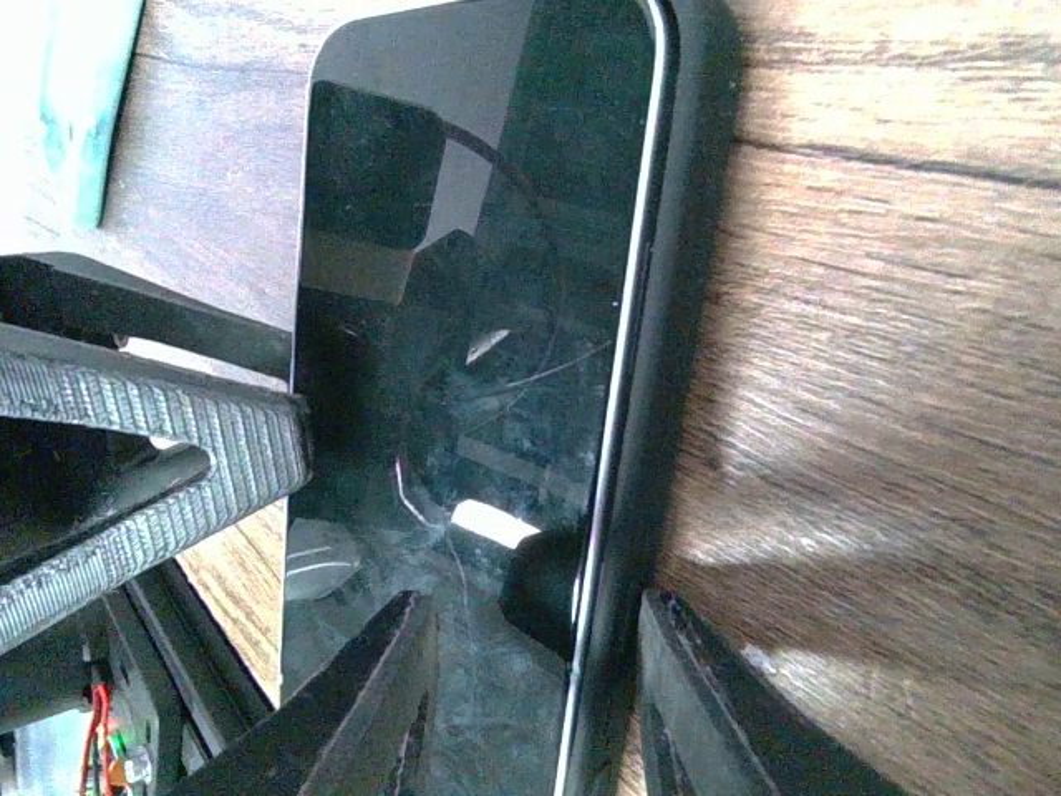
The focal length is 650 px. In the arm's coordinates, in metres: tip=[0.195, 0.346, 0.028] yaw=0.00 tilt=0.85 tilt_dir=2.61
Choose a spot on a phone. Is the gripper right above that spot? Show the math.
Phone: pixel (518, 156)
Going straight down, the gripper lands at: (539, 630)
Error right in the picture ≈ 0.000 m
Error up in the picture ≈ 0.068 m
Picture right, in the arm's axes = (cos(yaw), sin(yaw)) = (cos(0.00), sin(0.00)) = (1.000, 0.000)
Picture up, in the arm's axes = (-sin(yaw), cos(yaw)) = (0.000, 1.000)
Move = error right × picture right + error up × picture up = 0.000 × (1.000, 0.000) + 0.068 × (0.000, 1.000) = (0.000, 0.068) m
New position = tip + move = (0.195, 0.346) + (0.000, 0.068) = (0.195, 0.414) m
Length of the move = √(0.000² + 0.068²) = 0.068 m
Lined up (within 0.02 m)? 0.068 ≥ 0.02, so no
